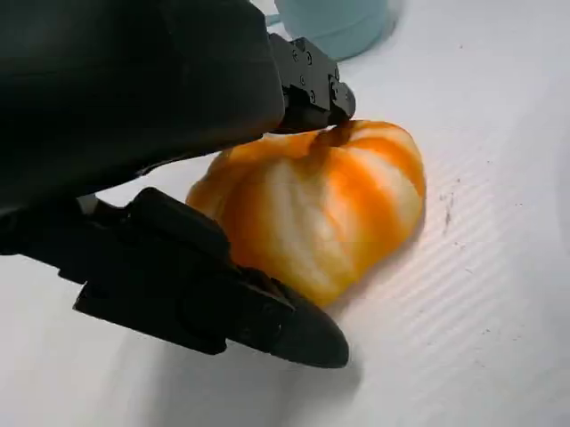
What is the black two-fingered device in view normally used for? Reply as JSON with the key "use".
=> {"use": "gripping and picking up objects"}
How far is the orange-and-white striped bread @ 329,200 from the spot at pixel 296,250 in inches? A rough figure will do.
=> 1 inch
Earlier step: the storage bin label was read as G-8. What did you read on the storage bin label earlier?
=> The storage bin label read G-8.
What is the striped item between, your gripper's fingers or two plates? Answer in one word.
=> Fingers
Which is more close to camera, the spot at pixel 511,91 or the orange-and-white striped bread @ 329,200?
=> the orange-and-white striped bread @ 329,200
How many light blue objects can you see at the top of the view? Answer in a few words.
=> Just one.
